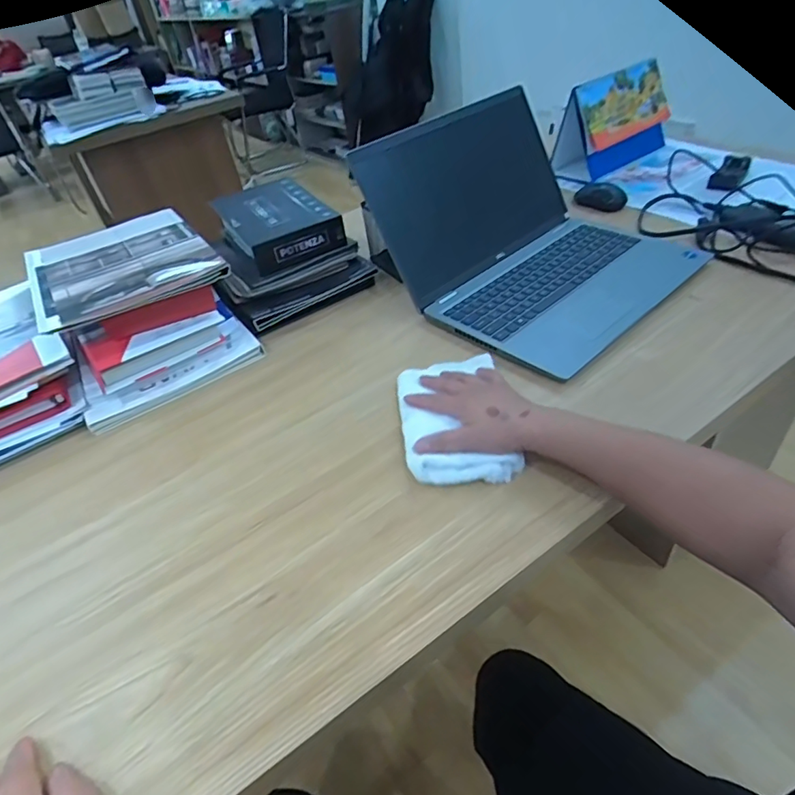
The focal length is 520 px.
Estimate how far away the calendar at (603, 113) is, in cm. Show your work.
Edges: (550, 158), (671, 113)
True size ~ 24.9 cm
Size in pixels = sqrt((671 - 550)**2 + (158 - 113)**2) = 129 px
Depth = focal length * true size / size in pixels = 520 * 24.9 / 129 = 100.4 cm
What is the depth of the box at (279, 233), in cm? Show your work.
Edges: (231, 244), (330, 207)
True size ~ 16.8 cm
Size in pixels = sqrt((330 - 231)**2 + (244 - 207)**2) = 106 px
Depth = focal length * true size / size in pixels = 520 * 16.8 / 106 = 82.4 cm
